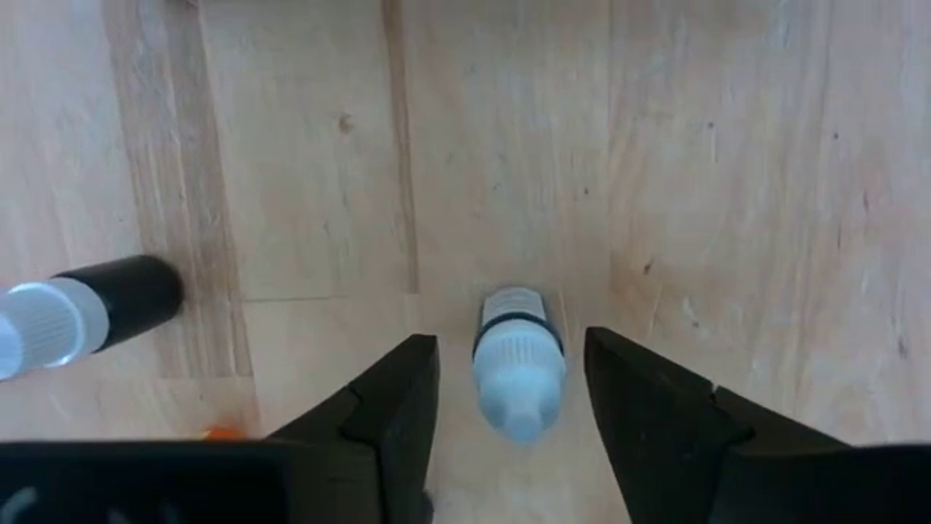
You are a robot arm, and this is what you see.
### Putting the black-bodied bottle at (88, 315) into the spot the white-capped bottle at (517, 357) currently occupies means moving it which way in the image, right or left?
Right.

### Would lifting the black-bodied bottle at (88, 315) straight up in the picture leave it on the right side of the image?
No.

